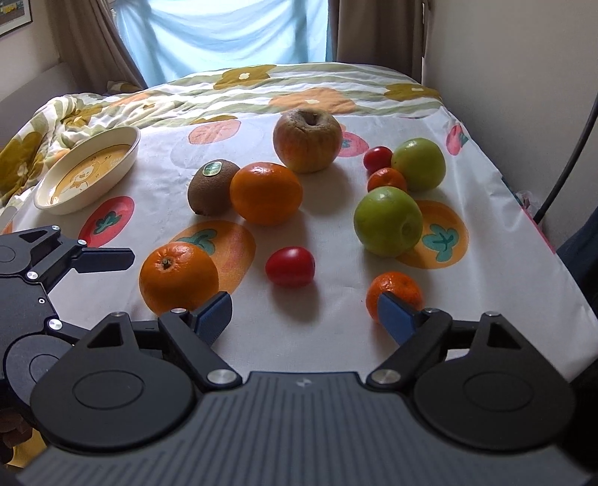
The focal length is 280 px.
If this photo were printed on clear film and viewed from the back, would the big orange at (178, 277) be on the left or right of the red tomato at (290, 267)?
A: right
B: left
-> A
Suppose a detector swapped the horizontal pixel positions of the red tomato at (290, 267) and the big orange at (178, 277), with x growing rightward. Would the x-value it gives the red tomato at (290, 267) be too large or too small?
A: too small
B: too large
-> A
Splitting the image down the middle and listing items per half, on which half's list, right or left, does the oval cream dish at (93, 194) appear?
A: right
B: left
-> B
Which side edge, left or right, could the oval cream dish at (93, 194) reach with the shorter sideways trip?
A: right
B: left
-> B
